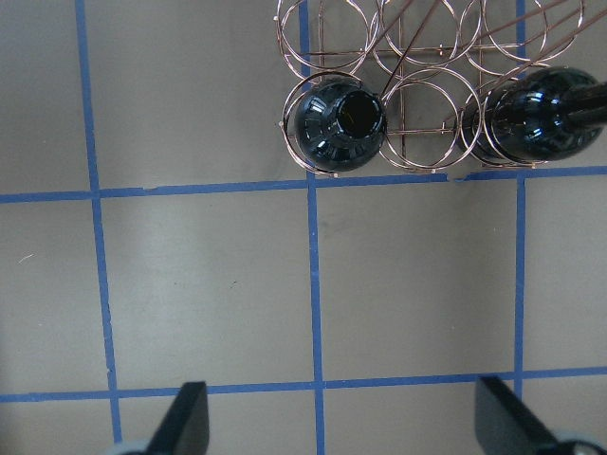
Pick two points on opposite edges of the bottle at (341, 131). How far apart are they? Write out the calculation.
Physical size ≈ 6.8 cm
Opposite edges: (333, 79), (348, 170)
Size in the image = √((348 − 333)² + (170 − 79)²) = 92 px
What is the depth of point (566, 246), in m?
0.505
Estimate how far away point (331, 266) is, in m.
0.506
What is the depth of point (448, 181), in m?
0.495
